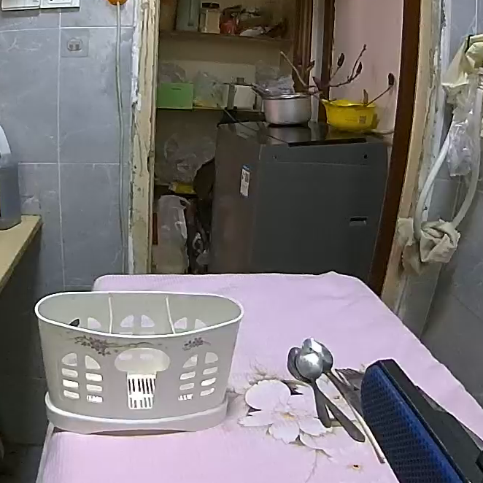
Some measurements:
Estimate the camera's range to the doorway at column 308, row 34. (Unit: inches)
79.5
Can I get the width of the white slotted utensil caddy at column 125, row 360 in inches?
6.9
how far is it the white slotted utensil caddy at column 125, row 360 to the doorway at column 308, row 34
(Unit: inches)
82.6
